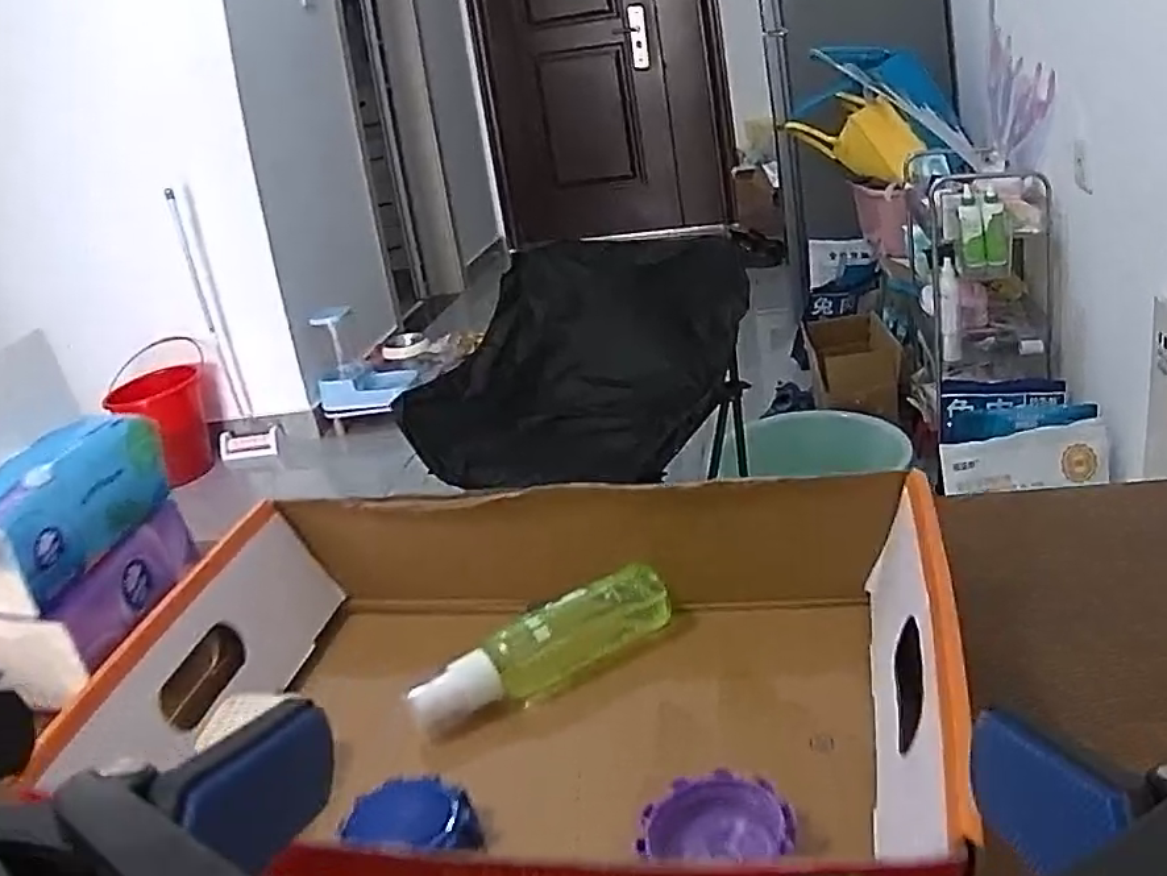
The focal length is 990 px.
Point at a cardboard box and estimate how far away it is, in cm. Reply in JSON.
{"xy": [852, 351], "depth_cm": 225.5}
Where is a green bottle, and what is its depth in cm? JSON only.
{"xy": [574, 635], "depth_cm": 42.8}
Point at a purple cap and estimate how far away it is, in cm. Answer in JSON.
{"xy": [721, 814], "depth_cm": 32.6}
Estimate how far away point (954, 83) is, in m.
2.619
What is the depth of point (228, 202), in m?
2.533
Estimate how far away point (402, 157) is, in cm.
370.7
